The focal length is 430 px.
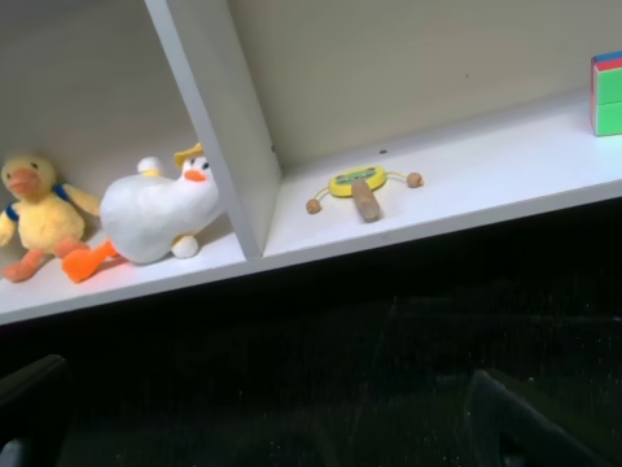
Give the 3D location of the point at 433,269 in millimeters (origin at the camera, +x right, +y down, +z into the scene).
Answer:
(111, 33, 397)

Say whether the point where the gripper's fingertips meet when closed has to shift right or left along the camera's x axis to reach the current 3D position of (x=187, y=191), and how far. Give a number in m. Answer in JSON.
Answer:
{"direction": "left", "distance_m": 0.092}

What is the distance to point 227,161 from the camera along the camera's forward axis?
29.5cm

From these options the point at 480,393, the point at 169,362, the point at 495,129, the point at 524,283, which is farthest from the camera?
the point at 495,129

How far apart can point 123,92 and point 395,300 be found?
34.1cm

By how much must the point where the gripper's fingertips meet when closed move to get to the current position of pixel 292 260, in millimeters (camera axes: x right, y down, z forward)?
(-7, -11, 224)

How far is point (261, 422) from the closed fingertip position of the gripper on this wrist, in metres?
0.223

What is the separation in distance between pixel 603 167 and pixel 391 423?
8.81 inches

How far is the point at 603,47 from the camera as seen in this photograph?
0.438m

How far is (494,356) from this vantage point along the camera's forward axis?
29.8cm

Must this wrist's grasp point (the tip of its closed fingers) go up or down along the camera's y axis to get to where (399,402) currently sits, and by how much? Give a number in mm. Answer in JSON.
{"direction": "down", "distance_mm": 80}

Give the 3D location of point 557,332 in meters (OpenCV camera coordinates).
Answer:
(0.167, 0.068, 0.302)

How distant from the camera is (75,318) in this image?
49.8cm

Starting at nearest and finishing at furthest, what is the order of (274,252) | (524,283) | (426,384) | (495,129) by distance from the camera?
(426,384) < (274,252) < (524,283) < (495,129)

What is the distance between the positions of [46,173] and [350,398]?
15.18 inches

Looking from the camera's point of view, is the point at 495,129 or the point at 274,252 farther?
the point at 495,129

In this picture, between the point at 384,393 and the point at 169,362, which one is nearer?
the point at 384,393

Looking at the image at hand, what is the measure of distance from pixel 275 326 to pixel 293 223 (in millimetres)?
97

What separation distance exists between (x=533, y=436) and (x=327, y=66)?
0.421 meters

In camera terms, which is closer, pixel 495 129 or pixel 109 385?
pixel 109 385

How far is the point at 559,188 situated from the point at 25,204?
1.577 feet

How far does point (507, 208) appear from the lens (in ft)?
0.987

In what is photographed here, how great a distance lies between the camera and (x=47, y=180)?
0.431 meters

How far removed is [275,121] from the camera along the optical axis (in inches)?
18.48

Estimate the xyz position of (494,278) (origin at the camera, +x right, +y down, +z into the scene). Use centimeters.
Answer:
(15.2, 3.7, 36.6)

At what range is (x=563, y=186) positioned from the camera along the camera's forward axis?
0.299 meters

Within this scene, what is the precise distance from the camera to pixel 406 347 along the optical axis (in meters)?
0.324
